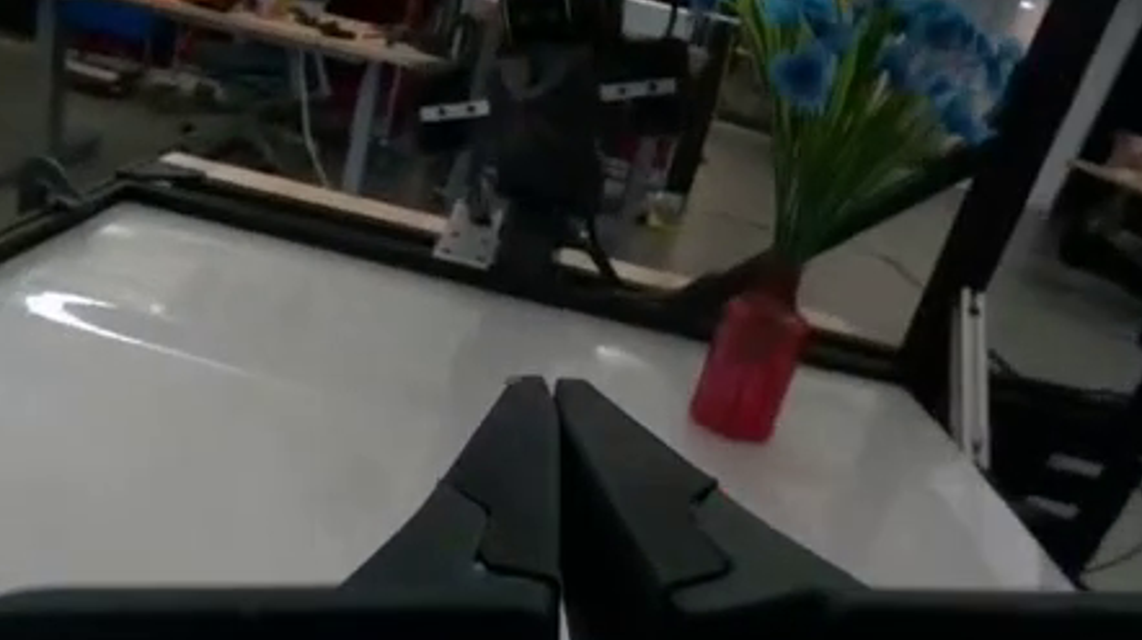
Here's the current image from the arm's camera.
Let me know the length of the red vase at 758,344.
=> It's 11.9 cm long.
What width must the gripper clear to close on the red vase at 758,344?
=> I'd put it at 5.7 cm.
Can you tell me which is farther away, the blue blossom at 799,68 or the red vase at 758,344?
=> The red vase, it's more distant.
